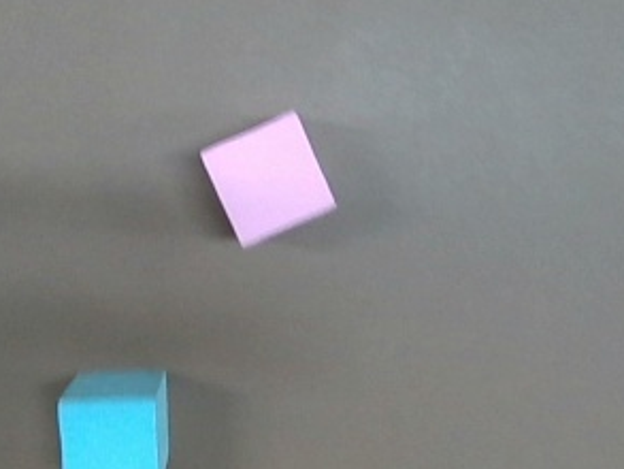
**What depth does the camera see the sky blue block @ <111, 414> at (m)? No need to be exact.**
0.49 metres, roughly.

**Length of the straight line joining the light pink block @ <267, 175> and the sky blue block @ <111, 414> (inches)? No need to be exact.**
About 7 inches, straight-line.

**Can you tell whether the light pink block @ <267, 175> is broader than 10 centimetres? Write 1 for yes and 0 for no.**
0

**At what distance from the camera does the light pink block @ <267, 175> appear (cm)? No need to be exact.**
Depth: 48 centimetres.

